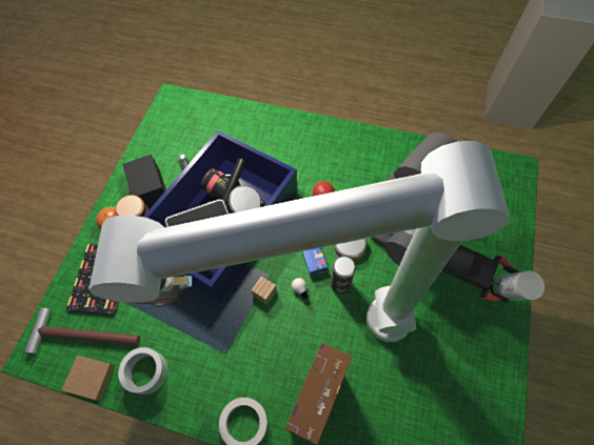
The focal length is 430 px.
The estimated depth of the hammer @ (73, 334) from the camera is 40.9 in.
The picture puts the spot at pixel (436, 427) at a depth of 37.5 in.
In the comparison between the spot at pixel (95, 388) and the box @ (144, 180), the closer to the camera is the spot at pixel (95, 388).
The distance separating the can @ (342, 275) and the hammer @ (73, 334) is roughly 26.7 in.
